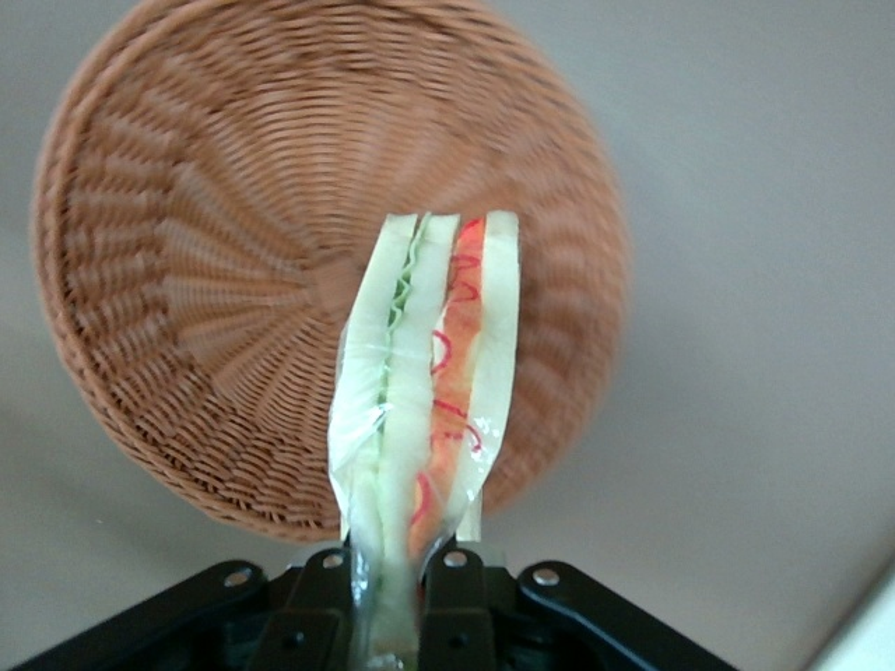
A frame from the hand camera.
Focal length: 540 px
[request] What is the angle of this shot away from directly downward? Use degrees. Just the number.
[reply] 16
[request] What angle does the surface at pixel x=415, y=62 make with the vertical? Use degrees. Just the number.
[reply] 35
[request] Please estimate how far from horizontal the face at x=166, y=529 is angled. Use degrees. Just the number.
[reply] 0
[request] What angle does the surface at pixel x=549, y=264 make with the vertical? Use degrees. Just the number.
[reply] 44
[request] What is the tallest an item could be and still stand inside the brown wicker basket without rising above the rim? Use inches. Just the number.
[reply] 1.9
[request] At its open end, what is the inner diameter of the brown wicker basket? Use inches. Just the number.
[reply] 11.0
